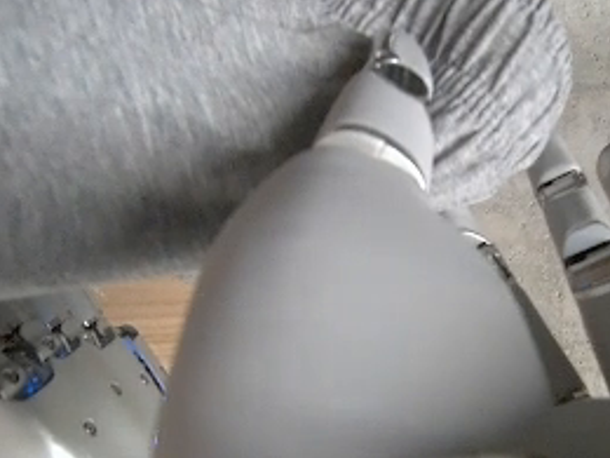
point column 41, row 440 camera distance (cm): 18.5
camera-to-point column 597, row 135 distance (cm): 69.9
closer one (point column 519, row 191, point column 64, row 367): point column 64, row 367
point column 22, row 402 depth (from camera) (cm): 18.8
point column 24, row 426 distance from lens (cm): 18.5
